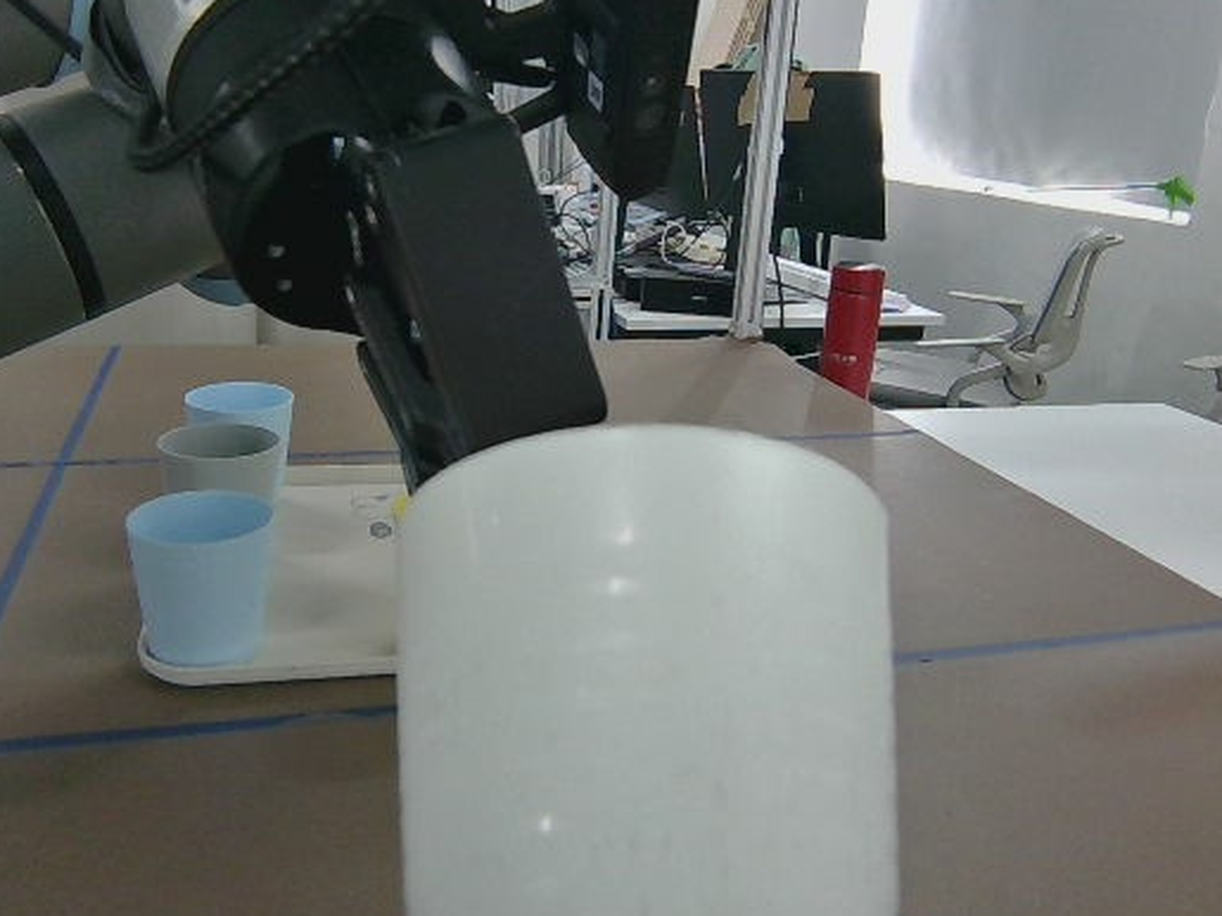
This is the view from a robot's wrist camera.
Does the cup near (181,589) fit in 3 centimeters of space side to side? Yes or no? No.
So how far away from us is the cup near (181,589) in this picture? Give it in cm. Roughly 56.4 centimeters from the viewpoint.
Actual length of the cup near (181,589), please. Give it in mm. Roughly 96 millimeters at its longest.
